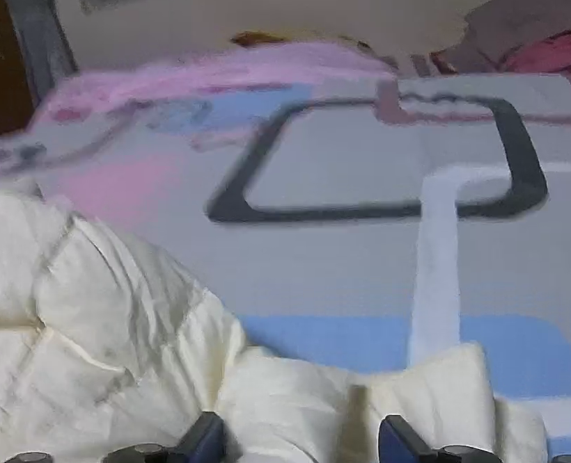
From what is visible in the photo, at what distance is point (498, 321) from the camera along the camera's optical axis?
9.46 inches

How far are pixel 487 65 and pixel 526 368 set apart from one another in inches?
50.88

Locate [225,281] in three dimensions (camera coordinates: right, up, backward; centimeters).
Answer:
(-3.5, -2.9, -30.2)

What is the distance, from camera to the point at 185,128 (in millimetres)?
568

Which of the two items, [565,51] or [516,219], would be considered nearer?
[516,219]

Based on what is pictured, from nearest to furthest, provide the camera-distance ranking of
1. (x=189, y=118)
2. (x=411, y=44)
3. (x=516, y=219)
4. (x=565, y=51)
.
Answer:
(x=516, y=219), (x=189, y=118), (x=565, y=51), (x=411, y=44)

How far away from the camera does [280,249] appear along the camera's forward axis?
322mm

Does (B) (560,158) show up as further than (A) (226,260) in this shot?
Yes

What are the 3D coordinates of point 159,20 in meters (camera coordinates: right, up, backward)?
(-0.482, 0.824, -1.857)

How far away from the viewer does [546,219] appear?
308 mm

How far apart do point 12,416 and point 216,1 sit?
192.1cm

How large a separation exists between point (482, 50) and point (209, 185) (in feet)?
3.988

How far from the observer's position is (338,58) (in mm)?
860

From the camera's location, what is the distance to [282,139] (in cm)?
48.6

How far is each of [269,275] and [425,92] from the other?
1.125 feet

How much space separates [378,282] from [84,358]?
0.180m

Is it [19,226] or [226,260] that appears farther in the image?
[226,260]

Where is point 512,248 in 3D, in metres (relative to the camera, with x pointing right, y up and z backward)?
(0.133, -0.007, -0.287)

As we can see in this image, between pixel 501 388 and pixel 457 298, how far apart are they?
6.4 centimetres

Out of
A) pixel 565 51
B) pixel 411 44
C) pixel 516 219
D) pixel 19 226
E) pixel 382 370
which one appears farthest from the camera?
pixel 411 44

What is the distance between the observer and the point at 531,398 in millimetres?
197

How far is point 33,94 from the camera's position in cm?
193.3

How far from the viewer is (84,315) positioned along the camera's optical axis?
13.9 cm
